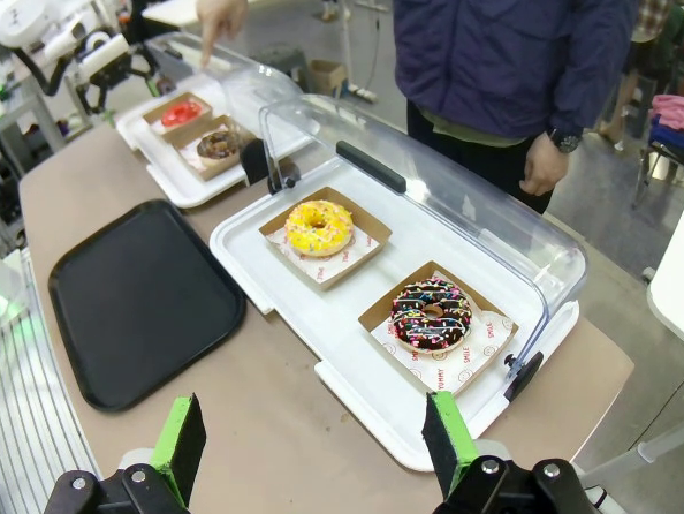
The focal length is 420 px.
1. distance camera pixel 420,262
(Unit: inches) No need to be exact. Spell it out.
twenty-one inches
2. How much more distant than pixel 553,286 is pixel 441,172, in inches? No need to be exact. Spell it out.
three inches
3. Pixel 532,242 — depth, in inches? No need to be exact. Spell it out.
thirteen inches
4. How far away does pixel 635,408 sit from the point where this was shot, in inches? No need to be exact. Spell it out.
forty-four inches
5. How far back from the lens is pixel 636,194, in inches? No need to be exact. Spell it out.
sixty-five inches
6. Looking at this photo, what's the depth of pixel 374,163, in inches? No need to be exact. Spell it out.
fifteen inches
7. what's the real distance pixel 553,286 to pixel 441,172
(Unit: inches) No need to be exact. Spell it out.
six inches
